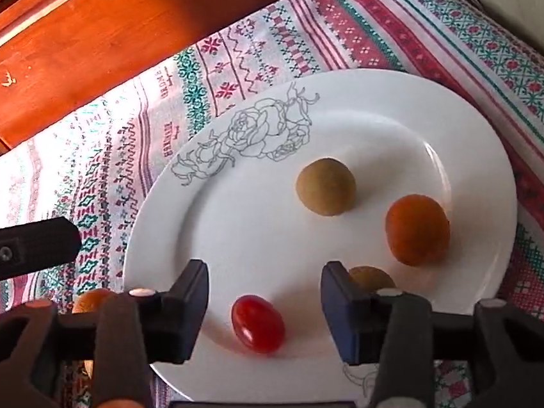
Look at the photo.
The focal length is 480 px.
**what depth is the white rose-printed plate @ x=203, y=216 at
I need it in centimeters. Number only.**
27.0

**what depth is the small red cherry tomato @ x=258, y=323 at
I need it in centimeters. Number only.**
19.1

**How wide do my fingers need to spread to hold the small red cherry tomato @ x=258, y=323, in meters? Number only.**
0.028

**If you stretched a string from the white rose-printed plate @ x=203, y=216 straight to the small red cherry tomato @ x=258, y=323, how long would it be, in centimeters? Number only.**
9.2

